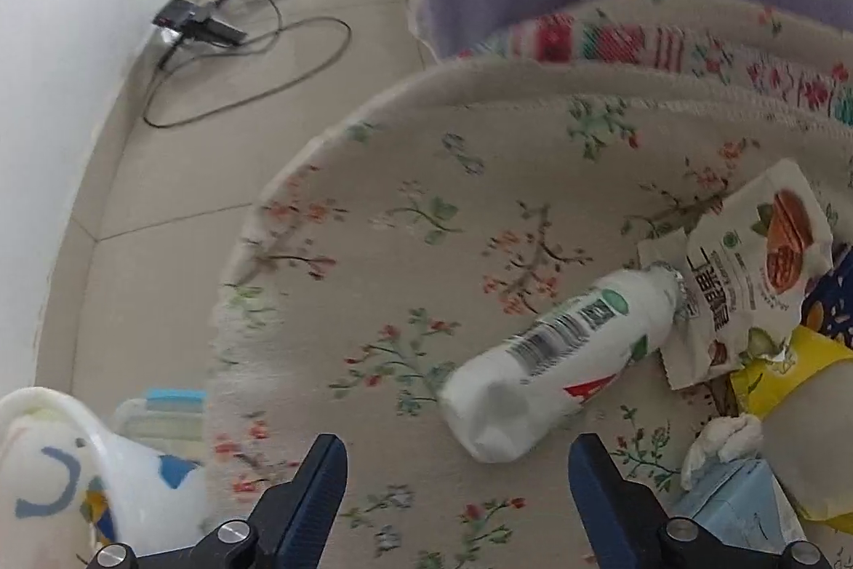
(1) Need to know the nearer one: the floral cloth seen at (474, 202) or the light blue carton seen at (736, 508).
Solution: light blue carton
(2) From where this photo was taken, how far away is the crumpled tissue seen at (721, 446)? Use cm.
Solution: 16.5
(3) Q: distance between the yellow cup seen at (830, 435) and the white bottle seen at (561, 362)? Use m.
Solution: 0.129
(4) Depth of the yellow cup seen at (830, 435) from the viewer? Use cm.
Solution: 13.9
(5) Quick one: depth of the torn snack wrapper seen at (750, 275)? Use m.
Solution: 0.168
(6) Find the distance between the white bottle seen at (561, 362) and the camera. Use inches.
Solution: 6.2
